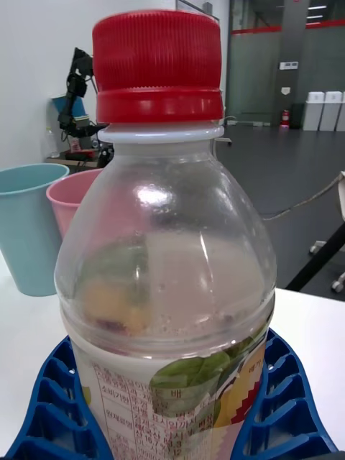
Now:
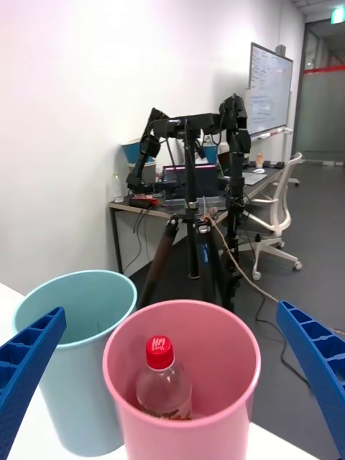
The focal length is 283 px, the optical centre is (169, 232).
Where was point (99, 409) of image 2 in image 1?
[47, 251]
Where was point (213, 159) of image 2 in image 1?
hidden
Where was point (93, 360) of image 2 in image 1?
[38, 206]
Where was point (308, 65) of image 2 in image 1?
[236, 26]
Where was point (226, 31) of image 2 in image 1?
out of view
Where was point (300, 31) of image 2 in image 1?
out of view
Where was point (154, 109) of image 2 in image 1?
[76, 49]
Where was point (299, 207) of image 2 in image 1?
[231, 163]
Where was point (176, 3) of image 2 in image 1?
out of view
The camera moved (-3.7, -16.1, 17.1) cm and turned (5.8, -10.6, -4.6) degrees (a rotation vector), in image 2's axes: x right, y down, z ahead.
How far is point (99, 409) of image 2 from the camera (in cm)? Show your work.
In image 1: (47, 251)
Lens distortion: too large to triangulate
Estimated depth ≈ 37.0 cm
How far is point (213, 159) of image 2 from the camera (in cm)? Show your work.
In image 1: hidden, so can't triangulate
Estimated depth ≈ 252.1 cm
